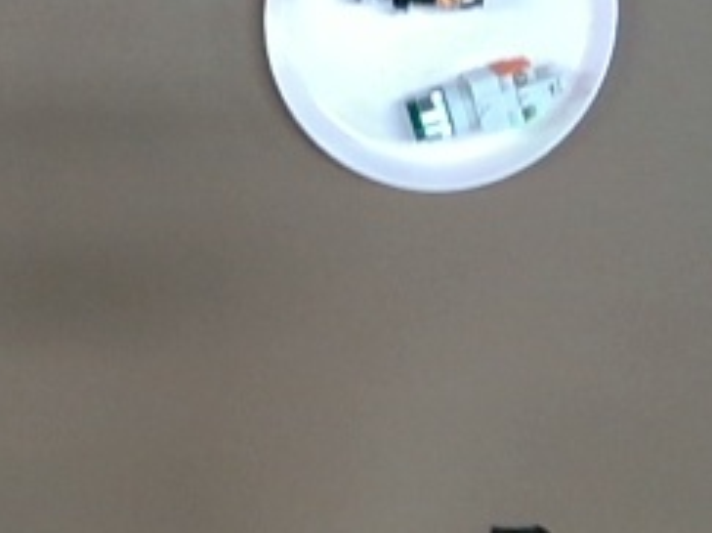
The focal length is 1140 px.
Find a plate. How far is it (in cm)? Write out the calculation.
Pixel: (350, 60)
Edges: (265, 14), (616, 14)
Size in the image = 616 - 265 = 351 px
True size ≈ 18.6 cm
Depth = focal length × true size / size in the image = 1140 × 18.6 / 351 = 60.4 cm
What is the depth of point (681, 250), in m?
0.631
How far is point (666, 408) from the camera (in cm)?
64.9
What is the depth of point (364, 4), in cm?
61.1
